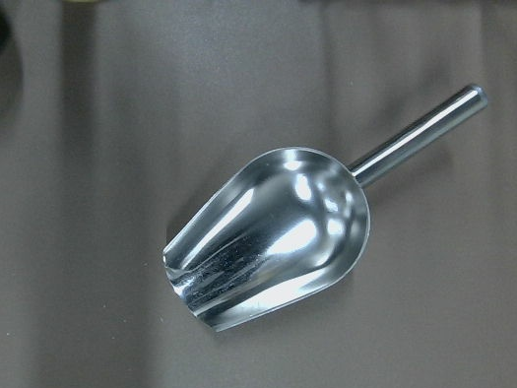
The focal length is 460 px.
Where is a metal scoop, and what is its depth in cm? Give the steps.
Pixel: (268, 236)
Edges: (310, 149), (358, 259)
Size in the image = √((358 − 310)² + (259 − 149)²) = 120 px
Actual size ≈ 7.9 cm
Depth = focal length × actual size / size in the image = 460 × 7.9 / 120 = 30.3 cm
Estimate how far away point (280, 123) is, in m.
0.34
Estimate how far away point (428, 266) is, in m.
0.34
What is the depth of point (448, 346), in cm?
34.1
